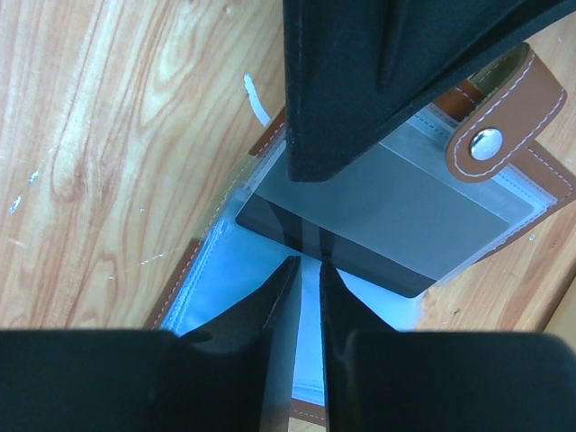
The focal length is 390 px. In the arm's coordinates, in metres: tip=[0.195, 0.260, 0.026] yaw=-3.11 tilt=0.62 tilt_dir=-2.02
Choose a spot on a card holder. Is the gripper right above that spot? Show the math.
Card holder: at (423, 209)
Spot straight below the gripper: (301, 254)
Error right in the picture ≈ 0.034 m
Error up in the picture ≈ 0.026 m
Picture right, in the arm's axes = (cos(yaw), sin(yaw)) = (cos(-3.11), sin(-3.11)) = (-1.000, -0.032)
Picture up, in the arm's axes = (-sin(yaw), cos(yaw)) = (0.032, -1.000)
Move = error right × picture right + error up × picture up = 0.034 × (-1.000, -0.032) + 0.026 × (0.032, -1.000) = (-0.033, -0.027) m
New position = tip + move = (0.195, 0.260) + (-0.033, -0.027) = (0.162, 0.233) m
Length of the move = √((-0.033)² + (-0.027)²) = 0.043 m
Lined up (within 0.02 m)? 0.043 ≥ 0.02, so no
